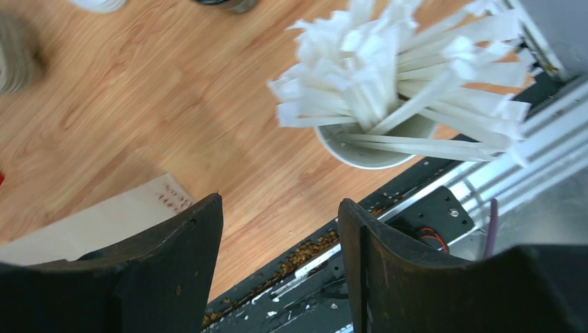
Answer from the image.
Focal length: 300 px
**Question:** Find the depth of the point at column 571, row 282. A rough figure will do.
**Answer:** Depth: 3 cm.

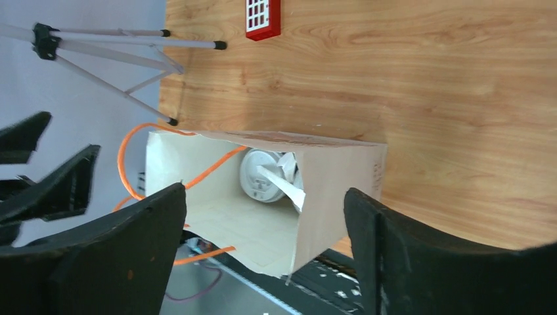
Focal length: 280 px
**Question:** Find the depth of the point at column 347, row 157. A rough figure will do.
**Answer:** Depth: 31 cm.

